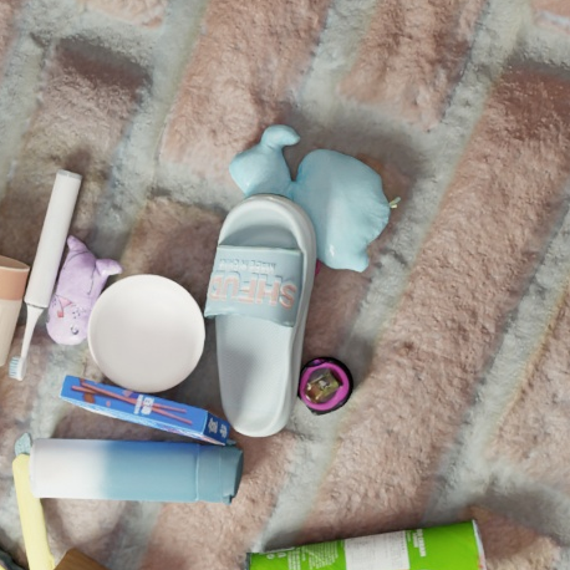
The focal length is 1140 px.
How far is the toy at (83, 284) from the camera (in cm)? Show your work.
Opposite edges: (94, 254), (50, 337)
Real span parallel to the image plane ≈ 9.7 cm
Apparent span = √((94 - 50)² + (337 - 254)²) = 94 px
Depth = focal length · real span / apparent span = 1140 · 9.7 / 94 = 117.6 cm
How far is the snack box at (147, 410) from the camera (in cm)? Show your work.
Opposite edges: (61, 387), (229, 432)
Real span parallel to the image plane ≈ 17.5 cm
Apparent span = √((229 - 61)² + (432 - 387)²) = 174 px
Depth = focal length · real span / apparent span = 1140 · 17.5 / 174 = 114.7 cm
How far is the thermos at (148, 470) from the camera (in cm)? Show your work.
Opposite edges: (28, 466), (242, 473)
Real span parallel to the image plane ≈ 22.3 cm
Apparent span = √((242 - 28)² + (473 - 466)²) = 214 px
Depth = focal length · real span / apparent span = 1140 · 22.3 / 214 = 118.8 cm
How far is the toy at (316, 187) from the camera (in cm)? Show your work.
Opposite edges: (238, 153), (365, 270)
Real span parallel to the image plane ≈ 16.9 cm
Apparent span = √((365 - 238)² + (270 - 153)²) = 173 px
Depth = focal length · real span / apparent span = 1140 · 16.9 / 173 = 111.4 cm
